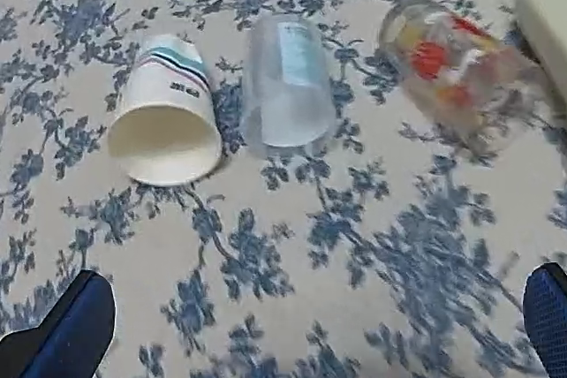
Point to the white paper cup.
[168, 124]
Find a blue-flowered tablecloth. Give the pixel, then the depth in mm.
[322, 319], 278 mm
